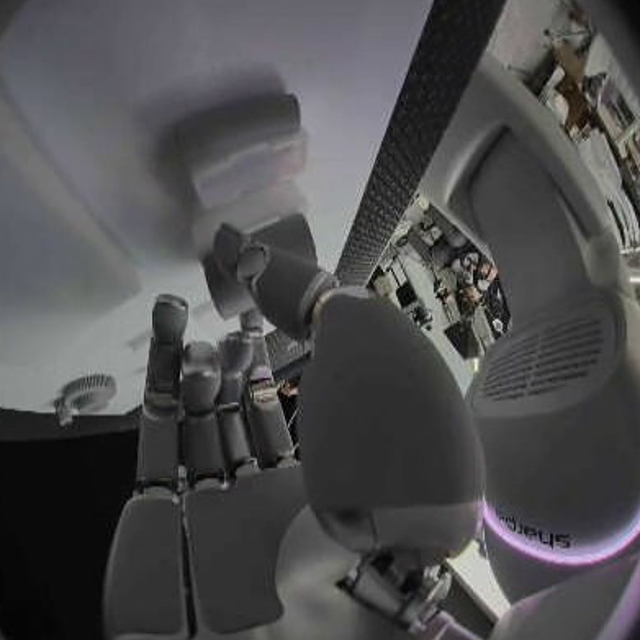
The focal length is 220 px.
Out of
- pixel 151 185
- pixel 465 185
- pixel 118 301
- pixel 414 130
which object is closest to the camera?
pixel 151 185

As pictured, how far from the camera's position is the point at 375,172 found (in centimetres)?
16.3

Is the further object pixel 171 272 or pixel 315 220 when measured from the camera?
pixel 315 220

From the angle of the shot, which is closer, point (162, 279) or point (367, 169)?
point (162, 279)

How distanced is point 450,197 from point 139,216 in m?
0.367

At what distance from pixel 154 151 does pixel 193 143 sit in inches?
0.71

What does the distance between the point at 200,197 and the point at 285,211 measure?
0.049m

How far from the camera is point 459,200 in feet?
0.933

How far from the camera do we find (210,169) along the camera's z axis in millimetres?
76

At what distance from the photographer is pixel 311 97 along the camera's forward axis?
3.29 inches

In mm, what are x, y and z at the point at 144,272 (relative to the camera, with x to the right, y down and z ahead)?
(-105, -25, 106)

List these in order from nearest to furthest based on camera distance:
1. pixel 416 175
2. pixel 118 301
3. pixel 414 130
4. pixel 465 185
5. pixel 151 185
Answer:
pixel 151 185 → pixel 118 301 → pixel 414 130 → pixel 416 175 → pixel 465 185

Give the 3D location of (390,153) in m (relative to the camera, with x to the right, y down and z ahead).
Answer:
(0.056, -0.103, 0.150)

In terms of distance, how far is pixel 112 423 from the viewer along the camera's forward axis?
258 mm

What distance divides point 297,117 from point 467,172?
0.316 metres

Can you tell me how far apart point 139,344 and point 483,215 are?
0.436m

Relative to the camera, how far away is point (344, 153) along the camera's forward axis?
4.85 inches

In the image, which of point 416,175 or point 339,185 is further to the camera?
point 416,175

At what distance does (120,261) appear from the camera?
0.088 meters

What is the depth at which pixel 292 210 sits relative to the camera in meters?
0.119

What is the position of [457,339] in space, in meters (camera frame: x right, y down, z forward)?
(1.709, 0.173, 2.455)

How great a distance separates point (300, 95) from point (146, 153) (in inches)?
2.71

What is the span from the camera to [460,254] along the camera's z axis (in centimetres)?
210.9
